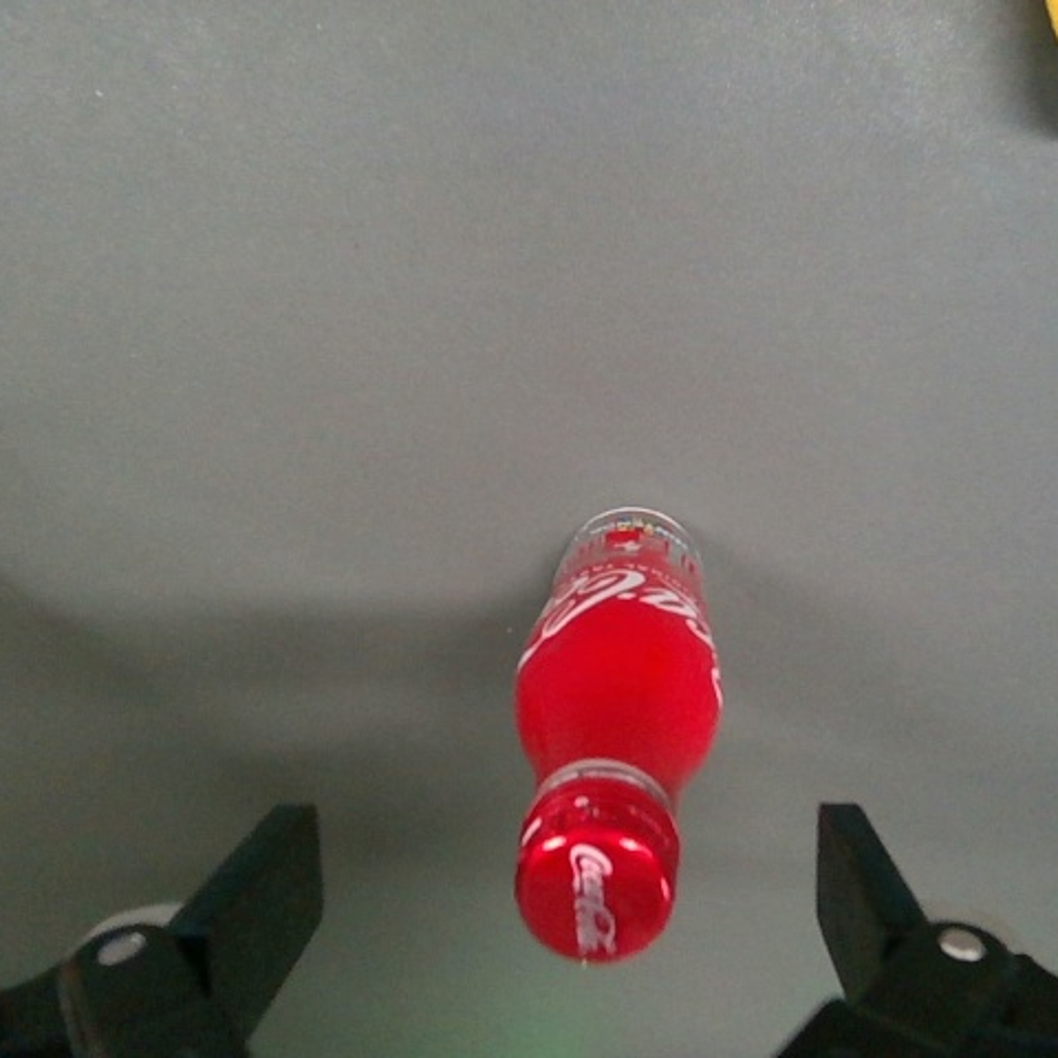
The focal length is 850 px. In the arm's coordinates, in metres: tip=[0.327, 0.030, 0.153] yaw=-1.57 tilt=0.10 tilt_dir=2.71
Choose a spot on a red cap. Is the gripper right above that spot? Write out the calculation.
Red cap: at (598, 849)
Where the gripper would land: (558, 822)
Error right in the image ≈ 0.008 m
Error up in the image ≈ 0.002 m
Image right, in the arm's axes = (cos(yaw), sin(yaw)) = (cos(-1.57), sin(-1.57)) = (0.001, -1.000)
Image up, in the arm's axes = (-sin(yaw), cos(yaw)) = (1.000, 0.001)
Move = error right × image right + error up × image up = 0.008 × (0.001, -1.000) + 0.002 × (1.000, 0.001) = (0.002, -0.008) m
Target = tip + move = (0.327, 0.030) + (0.002, -0.008) = (0.329, 0.022) m
Length of the move = √(0.002² + (-0.008)²) = 0.008 m
Lined up (within 0.02 m)? 0.008 < 0.02, so yes
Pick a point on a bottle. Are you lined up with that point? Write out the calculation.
Bottle: at (618, 695)
Where the gripper would land: (558, 822)
Error right in the image ≈ 0.010 m
Error up in the image ≈ 0.011 m
Image right, in the arm's axes = (cos(yaw), sin(yaw)) = (cos(-1.57), sin(-1.57)) = (0.001, -1.000)
Image up, in the arm's axes = (-sin(yaw), cos(yaw)) = (1.000, 0.001)
Move = error right × image right + error up × image up = 0.010 × (0.001, -1.000) + 0.011 × (1.000, 0.001) = (0.011, -0.010) m
Target = tip + move = (0.327, 0.030) + (0.011, -0.010) = (0.338, 0.020) m
Length of the move = √(0.011² + (-0.010)²) = 0.015 m
Lined up (within 0.02 m)? 0.015 < 0.02, so yes
